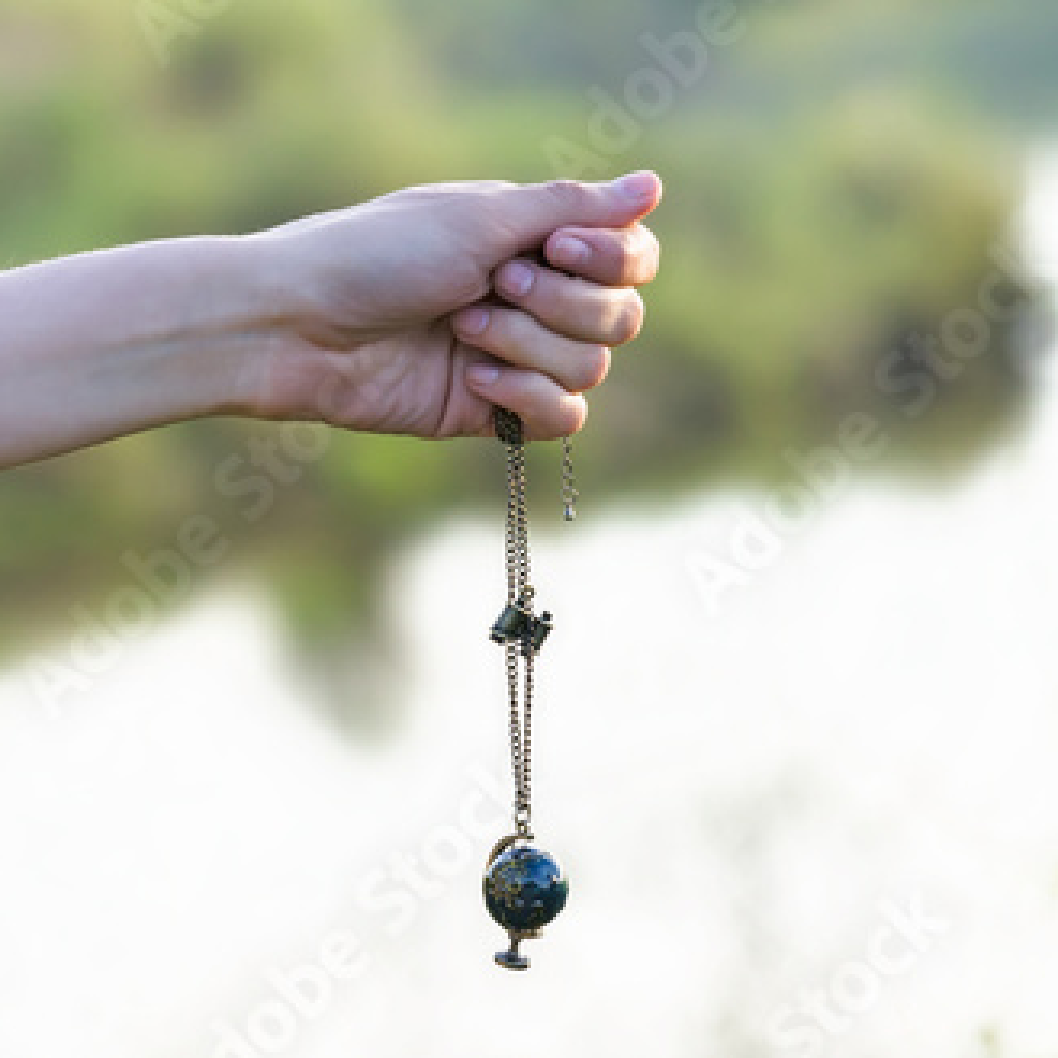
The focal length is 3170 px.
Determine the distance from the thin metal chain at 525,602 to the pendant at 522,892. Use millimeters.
Measured in 3D, the distance from the thin metal chain at 525,602 to the pendant at 522,892 is 70 mm.
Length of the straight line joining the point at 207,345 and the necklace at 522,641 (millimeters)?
A string stretched from the point at 207,345 to the necklace at 522,641 would measure 104 mm.
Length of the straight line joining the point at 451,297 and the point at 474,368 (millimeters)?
Measured point to point, the point at 451,297 and the point at 474,368 are 23 mm apart.
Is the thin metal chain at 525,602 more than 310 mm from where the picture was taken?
yes
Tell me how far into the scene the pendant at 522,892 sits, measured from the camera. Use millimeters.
The pendant at 522,892 is at a depth of 767 mm.
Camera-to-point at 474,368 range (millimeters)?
The depth of the point at 474,368 is 773 mm.
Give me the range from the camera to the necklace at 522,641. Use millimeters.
The photo places the necklace at 522,641 at a depth of 763 mm.
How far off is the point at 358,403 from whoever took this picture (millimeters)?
The range from the camera to the point at 358,403 is 781 mm.
